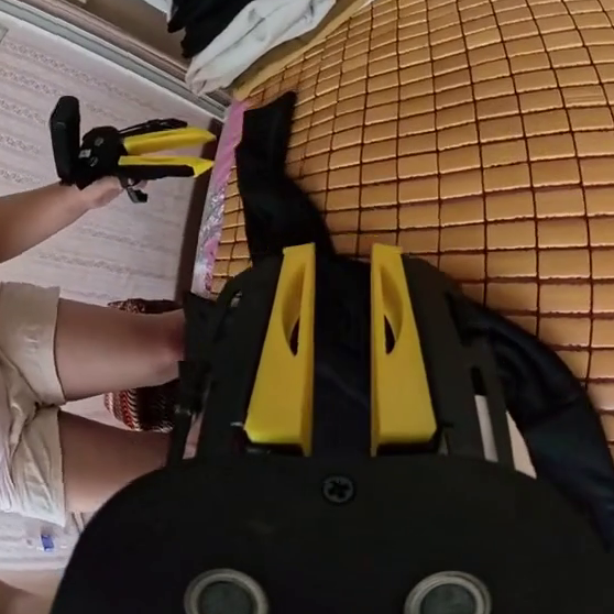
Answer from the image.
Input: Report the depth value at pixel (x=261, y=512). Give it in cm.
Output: About 4.9cm from the camera.
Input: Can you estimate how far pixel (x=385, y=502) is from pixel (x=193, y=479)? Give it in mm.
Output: roughly 35mm
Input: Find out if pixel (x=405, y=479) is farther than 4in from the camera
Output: no
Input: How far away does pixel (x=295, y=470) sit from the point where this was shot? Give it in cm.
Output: It's roughly 5.4cm from the lens.
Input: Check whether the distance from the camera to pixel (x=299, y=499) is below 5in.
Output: yes
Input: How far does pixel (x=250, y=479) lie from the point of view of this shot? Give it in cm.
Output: Depth: 5.3cm.
